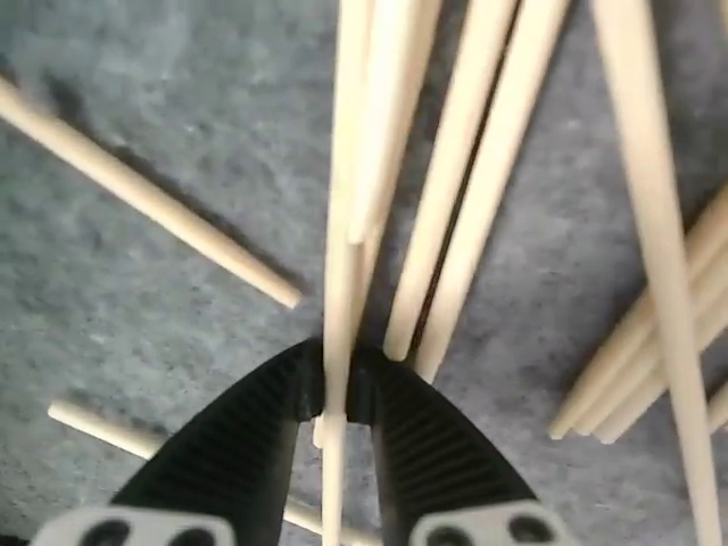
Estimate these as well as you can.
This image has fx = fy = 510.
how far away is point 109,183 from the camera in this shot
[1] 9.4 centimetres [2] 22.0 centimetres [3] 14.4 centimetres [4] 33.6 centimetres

[1]

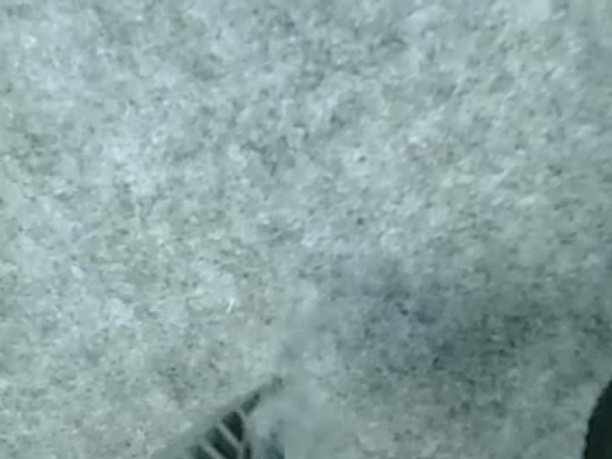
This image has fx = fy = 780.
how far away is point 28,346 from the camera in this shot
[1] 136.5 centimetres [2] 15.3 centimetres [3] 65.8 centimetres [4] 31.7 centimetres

[2]

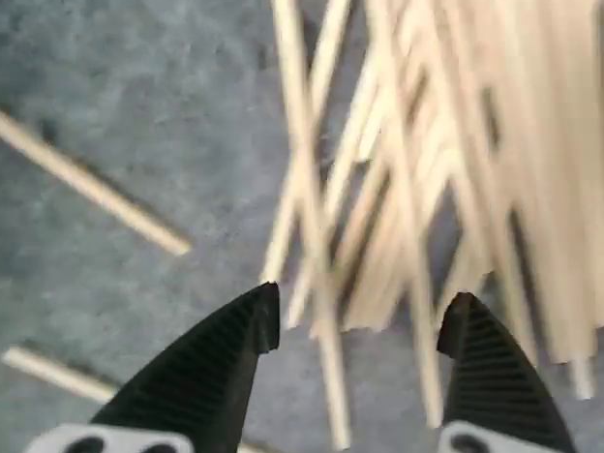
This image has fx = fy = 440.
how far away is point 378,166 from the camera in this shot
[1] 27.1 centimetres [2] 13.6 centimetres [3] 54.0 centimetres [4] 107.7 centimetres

[2]

